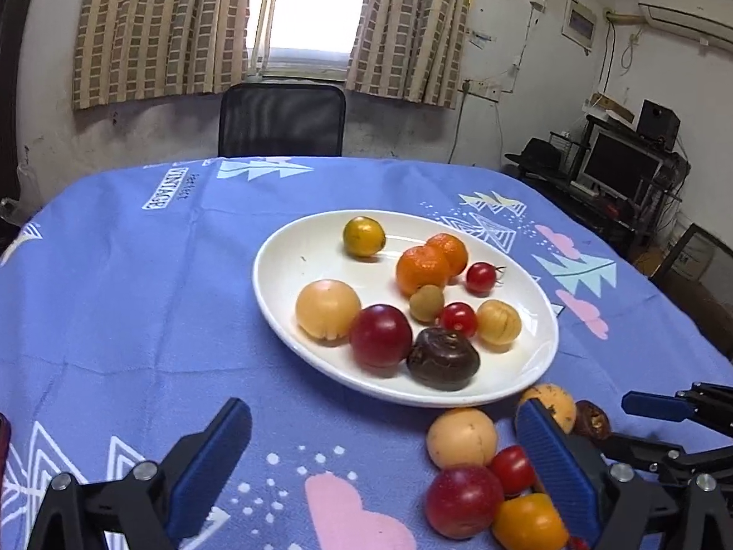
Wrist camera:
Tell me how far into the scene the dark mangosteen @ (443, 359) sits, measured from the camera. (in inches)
roughly 8.2 in
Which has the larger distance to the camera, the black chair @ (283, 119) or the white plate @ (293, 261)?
the black chair
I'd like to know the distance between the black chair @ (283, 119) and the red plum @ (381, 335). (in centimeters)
roughly 105.3 cm
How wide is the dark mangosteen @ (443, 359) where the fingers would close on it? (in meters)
roughly 0.044 m
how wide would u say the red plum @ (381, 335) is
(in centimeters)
roughly 3.9 cm
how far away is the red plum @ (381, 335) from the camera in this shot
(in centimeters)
roughly 20.4 cm
